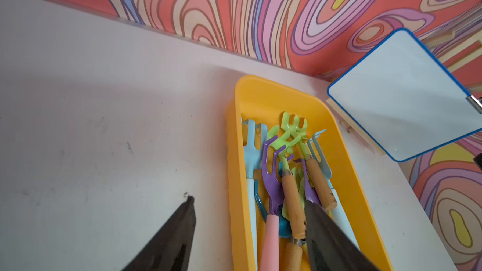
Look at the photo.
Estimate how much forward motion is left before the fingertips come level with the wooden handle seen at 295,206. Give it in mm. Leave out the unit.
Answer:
112
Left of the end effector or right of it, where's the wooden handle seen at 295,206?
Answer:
right
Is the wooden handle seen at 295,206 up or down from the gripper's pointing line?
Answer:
down
